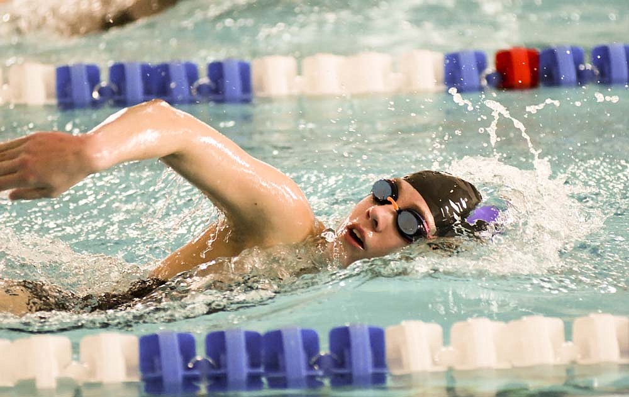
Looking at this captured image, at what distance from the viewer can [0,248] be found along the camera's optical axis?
232 inches

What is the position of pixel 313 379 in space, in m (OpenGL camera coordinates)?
(0.00, -0.44, -4.43)

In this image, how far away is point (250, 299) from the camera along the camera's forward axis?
4.88 meters

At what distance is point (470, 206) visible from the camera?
515 cm

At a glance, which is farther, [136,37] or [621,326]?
[136,37]

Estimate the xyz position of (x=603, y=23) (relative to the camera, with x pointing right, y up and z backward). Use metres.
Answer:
(1.96, 1.19, -12.22)

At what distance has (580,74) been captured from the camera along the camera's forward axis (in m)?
9.67

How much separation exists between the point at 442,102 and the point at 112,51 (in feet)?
9.38

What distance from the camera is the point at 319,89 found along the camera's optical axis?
9.58 meters

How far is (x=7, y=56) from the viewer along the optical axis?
1130cm

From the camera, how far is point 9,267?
559 cm

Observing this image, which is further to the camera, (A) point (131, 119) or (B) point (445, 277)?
(B) point (445, 277)

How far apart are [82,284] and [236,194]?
3.88 feet

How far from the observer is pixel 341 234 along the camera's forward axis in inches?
196

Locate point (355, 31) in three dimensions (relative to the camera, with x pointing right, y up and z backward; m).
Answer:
(0.27, 1.12, -12.12)

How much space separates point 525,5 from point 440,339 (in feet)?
29.0

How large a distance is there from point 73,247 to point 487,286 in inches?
62.0

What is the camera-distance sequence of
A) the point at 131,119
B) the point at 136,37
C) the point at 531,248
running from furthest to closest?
the point at 136,37 > the point at 531,248 > the point at 131,119

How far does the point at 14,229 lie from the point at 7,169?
3338mm

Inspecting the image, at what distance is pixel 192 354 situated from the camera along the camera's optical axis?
4430 millimetres

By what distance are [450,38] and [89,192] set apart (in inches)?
202

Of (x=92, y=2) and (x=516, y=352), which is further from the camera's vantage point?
(x=92, y=2)

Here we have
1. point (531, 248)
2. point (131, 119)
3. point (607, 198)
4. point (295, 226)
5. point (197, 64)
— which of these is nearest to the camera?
point (131, 119)
